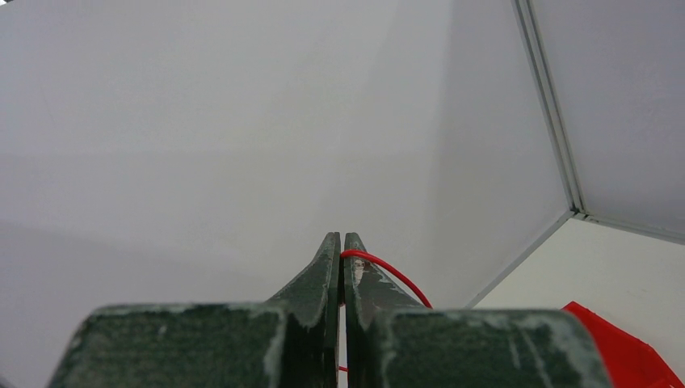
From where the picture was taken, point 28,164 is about 491mm away.
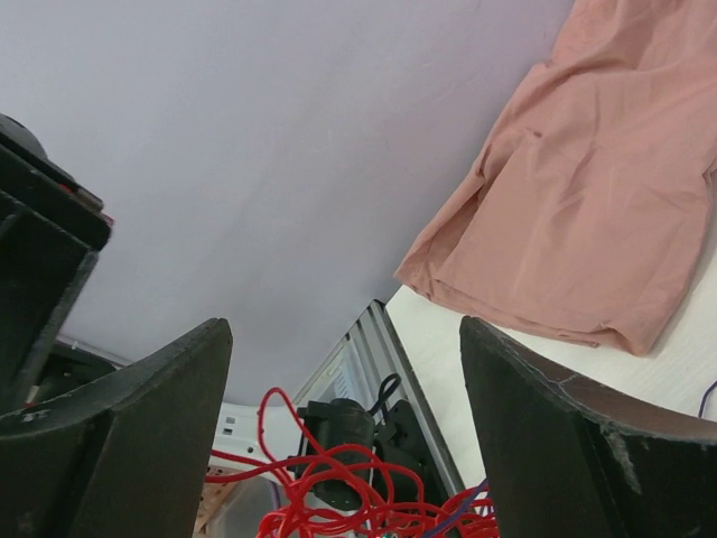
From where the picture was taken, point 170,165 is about 615mm away.
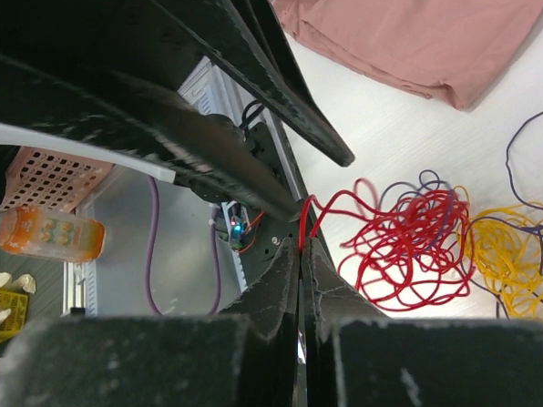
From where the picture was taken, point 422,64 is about 421mm away.
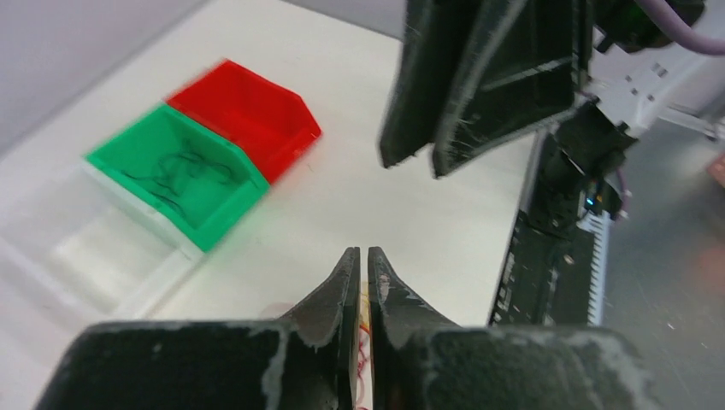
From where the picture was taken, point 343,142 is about 588mm away.
